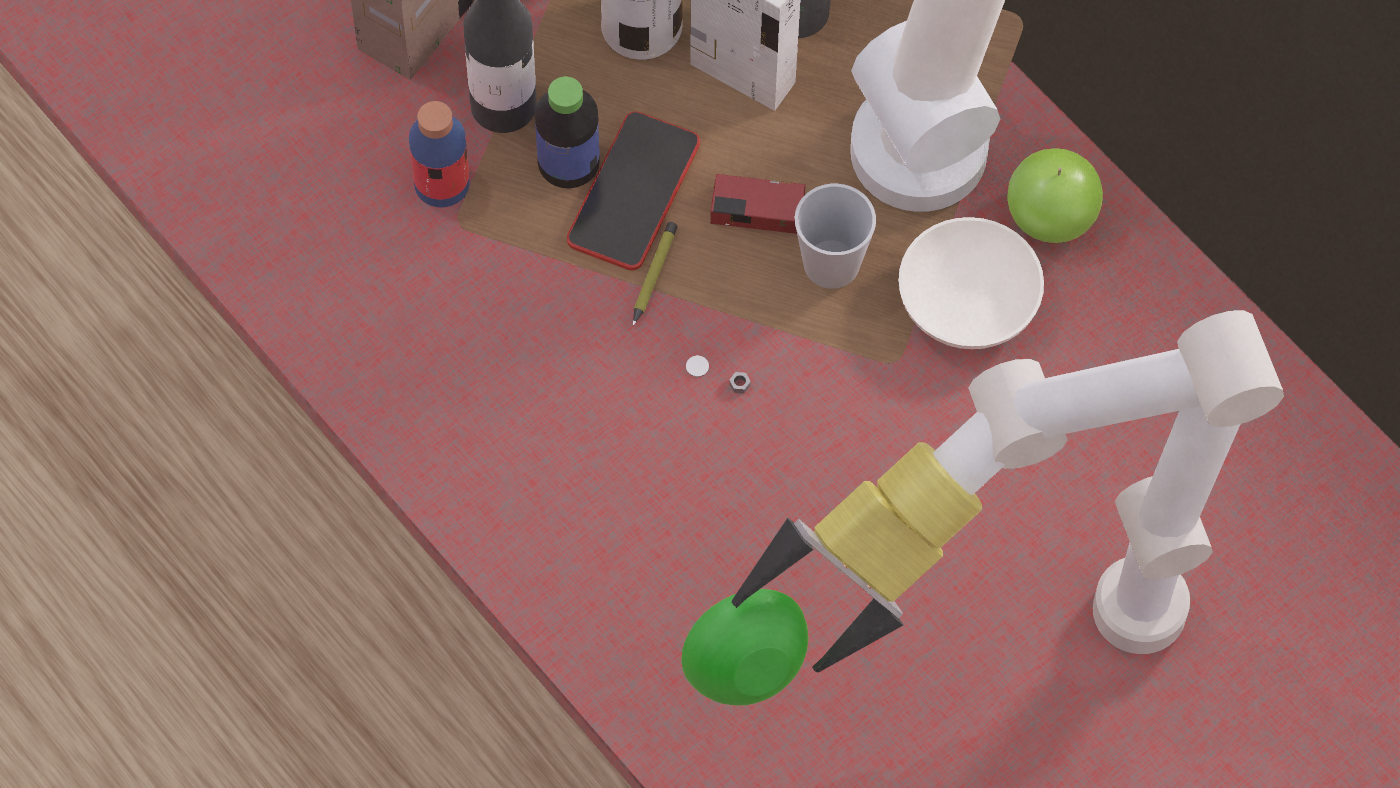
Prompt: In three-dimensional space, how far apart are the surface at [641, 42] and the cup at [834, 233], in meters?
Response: 0.25 meters

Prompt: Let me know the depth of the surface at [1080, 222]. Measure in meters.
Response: 3.39 meters

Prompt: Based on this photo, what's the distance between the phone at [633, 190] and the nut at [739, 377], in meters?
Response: 0.21 meters

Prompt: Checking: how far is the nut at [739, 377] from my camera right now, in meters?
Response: 3.37 meters

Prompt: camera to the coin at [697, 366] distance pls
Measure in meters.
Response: 3.38 meters

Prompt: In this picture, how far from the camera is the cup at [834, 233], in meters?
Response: 3.42 meters

